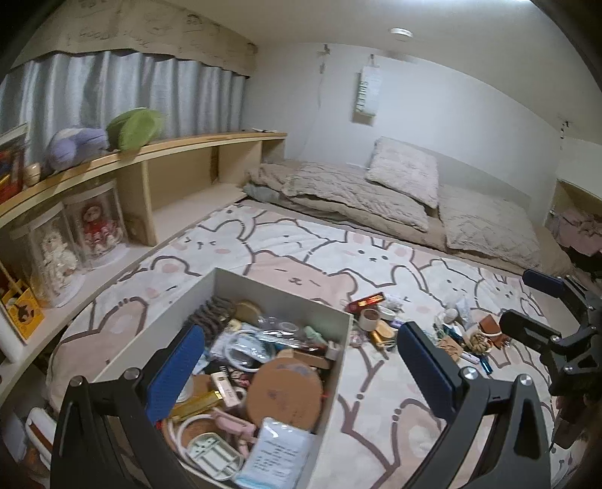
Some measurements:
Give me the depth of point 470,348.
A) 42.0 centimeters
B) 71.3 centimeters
A)
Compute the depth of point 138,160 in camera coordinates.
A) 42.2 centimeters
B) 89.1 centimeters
A)
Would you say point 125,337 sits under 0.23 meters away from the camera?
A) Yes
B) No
B)
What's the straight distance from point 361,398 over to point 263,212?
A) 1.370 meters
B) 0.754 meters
B)
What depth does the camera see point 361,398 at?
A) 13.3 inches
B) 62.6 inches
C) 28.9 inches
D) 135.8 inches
A)
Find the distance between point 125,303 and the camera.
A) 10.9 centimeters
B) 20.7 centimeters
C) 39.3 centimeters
C)
